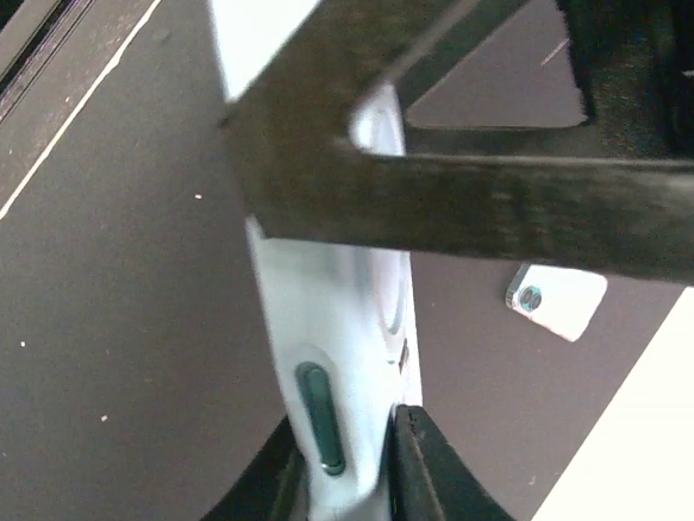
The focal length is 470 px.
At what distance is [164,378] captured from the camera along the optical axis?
0.259 metres

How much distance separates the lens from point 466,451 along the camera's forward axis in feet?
1.533

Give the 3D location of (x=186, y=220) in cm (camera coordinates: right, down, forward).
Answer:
(-8.2, -2.0, 23.7)

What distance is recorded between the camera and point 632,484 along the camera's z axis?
1.903 ft

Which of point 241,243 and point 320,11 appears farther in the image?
point 241,243

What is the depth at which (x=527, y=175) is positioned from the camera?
0.042m

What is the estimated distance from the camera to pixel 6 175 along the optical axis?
0.192m

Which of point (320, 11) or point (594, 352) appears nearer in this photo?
point (320, 11)

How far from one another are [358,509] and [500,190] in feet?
0.182

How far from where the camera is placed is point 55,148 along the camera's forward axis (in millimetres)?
196

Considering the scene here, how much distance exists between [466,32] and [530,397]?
1.538 ft

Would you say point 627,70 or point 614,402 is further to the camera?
point 614,402

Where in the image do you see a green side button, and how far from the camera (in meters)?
[317, 421], 0.067 meters

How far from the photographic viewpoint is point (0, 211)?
19.5 cm

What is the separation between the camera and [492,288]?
0.399 metres

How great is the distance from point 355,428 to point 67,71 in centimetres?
20.0

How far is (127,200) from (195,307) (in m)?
0.069

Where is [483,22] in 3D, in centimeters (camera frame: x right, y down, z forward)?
(3.5, -6.0, 11.8)
